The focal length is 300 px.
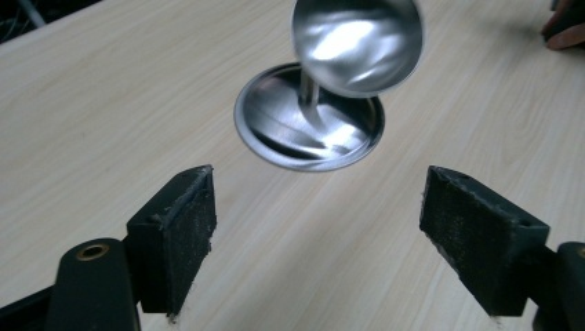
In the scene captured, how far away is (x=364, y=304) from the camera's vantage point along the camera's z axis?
203mm

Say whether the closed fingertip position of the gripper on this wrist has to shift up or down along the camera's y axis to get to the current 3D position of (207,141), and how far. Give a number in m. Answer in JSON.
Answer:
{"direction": "up", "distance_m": 0.030}

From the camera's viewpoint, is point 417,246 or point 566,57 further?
point 566,57

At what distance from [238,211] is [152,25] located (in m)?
0.296

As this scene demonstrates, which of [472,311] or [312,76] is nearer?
[472,311]

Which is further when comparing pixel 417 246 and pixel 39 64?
pixel 39 64

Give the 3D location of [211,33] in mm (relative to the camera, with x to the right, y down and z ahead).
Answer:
(-102, -167, 376)

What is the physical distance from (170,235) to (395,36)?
0.280 metres

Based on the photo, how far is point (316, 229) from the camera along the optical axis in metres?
0.233

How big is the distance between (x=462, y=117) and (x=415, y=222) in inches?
5.38

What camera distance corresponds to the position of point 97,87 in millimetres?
318

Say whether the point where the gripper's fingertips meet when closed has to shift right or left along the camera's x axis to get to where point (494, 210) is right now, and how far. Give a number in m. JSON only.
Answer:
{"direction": "right", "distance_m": 0.038}

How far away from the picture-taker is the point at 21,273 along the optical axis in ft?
0.687

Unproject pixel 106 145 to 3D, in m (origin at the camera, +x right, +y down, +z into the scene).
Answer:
(-0.171, -0.019, 0.274)

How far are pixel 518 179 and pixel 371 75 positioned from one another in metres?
0.159

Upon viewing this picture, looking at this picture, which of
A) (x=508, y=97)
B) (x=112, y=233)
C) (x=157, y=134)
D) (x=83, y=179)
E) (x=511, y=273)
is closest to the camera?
(x=511, y=273)

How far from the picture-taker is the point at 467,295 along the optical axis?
20.7 cm

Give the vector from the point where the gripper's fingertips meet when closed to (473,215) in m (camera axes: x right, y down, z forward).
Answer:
(0.037, 0.005, -0.037)

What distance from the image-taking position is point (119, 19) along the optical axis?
0.391 metres

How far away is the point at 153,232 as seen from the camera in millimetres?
64

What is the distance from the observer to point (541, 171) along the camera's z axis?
0.881 feet

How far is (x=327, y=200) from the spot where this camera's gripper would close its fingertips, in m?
0.136

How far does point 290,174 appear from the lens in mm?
260

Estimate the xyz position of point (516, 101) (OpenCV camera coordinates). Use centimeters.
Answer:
(24.0, -6.9, 31.8)

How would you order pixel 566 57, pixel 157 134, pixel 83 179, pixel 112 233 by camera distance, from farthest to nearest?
1. pixel 566 57
2. pixel 157 134
3. pixel 83 179
4. pixel 112 233

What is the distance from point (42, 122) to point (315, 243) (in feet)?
0.942

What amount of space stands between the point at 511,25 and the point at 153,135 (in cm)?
46.9
